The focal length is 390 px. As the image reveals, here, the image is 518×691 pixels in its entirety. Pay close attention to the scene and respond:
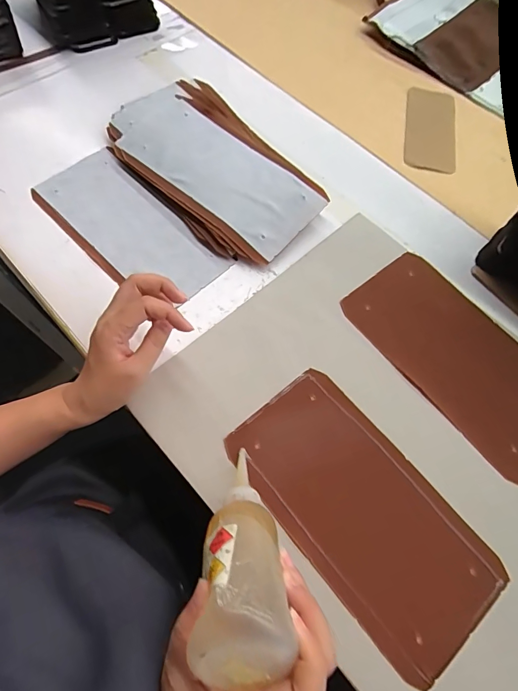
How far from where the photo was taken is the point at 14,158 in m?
0.502

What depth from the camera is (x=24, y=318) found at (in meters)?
0.767

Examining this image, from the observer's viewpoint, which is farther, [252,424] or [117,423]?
[117,423]

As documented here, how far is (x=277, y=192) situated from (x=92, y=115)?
0.289m

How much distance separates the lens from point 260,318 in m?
0.434

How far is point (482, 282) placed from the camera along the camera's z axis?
46.6 cm

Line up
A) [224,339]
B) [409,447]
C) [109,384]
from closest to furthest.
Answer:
[109,384] < [409,447] < [224,339]

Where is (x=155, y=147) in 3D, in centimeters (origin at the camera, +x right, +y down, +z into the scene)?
(-13.0, -25.0, 49.7)

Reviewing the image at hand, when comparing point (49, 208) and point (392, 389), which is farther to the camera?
point (49, 208)

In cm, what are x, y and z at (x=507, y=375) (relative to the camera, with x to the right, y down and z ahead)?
(26.5, 3.2, 42.0)

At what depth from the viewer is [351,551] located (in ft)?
1.143

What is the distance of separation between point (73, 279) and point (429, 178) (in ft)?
1.558

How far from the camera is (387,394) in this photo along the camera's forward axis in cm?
40.5

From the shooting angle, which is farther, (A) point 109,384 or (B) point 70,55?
(B) point 70,55

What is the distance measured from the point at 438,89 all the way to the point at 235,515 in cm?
66.3

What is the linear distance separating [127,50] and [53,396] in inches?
22.21

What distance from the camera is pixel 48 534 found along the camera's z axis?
0.273 metres

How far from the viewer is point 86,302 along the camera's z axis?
1.484 feet

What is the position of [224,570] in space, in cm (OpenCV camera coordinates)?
(-2.0, 13.3, 23.2)

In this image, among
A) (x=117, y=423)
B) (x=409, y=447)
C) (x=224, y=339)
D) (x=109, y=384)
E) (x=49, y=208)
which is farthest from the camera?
(x=117, y=423)

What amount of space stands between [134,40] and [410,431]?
69.5cm

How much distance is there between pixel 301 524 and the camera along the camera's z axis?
0.355 meters

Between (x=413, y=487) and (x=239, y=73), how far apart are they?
618 millimetres
